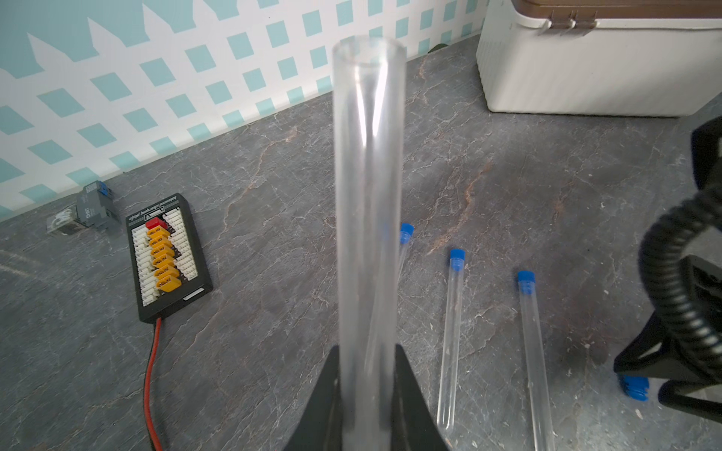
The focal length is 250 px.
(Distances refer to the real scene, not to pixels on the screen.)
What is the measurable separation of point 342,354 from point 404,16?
1.933ft

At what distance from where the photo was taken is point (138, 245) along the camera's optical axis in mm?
301

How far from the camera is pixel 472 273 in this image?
0.286 meters

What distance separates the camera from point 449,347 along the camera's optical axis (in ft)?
0.813

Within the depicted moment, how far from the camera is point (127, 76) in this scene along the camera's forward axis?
1.140ft

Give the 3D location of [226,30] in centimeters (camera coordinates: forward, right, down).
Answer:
(36.8, -20.3, -25.8)

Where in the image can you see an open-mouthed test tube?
(370, 196)

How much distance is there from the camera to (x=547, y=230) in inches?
12.15

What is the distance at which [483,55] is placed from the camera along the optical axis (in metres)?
0.442

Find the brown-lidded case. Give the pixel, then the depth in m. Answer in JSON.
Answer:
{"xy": [585, 70], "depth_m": 0.342}

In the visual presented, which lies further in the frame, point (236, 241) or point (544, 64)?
point (544, 64)

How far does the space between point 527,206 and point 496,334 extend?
16.4cm

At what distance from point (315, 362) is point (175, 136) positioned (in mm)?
421

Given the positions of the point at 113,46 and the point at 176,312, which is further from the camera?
the point at 113,46

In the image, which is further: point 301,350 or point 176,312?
point 176,312

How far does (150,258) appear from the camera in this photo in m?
0.291

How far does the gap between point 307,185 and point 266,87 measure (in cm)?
22.0

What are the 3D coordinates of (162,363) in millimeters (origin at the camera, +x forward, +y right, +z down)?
(253, -204, 136)

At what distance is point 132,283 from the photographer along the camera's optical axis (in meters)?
0.295
